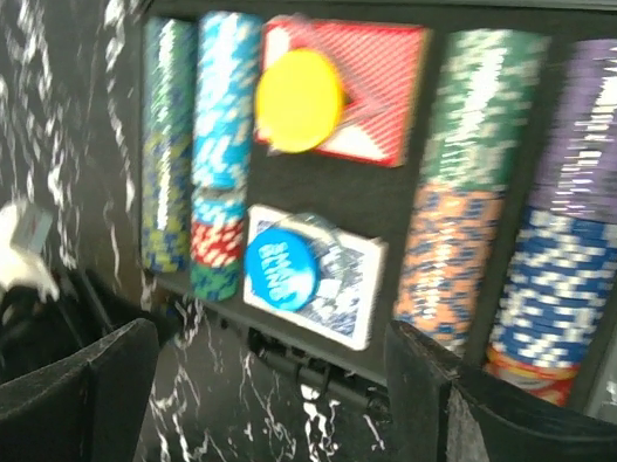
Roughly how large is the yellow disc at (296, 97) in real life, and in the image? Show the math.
Actual size ≈ 4.9 cm
Edges: (285, 54), (311, 148)
Apparent size = √((311 − 285)² + (148 − 54)²) = 98 px
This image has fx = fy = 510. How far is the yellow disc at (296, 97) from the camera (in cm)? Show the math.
Depth = focal length × actual size ÷ apparent size = 510 × 4.9 ÷ 98 = 25.5 cm
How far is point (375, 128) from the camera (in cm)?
25.6
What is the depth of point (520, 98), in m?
0.217
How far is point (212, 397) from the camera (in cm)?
47.6
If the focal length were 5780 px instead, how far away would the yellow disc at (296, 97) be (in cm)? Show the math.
Depth = focal length × actual size ÷ apparent size = 5780 × 4.9 ÷ 98 = 289.0 cm
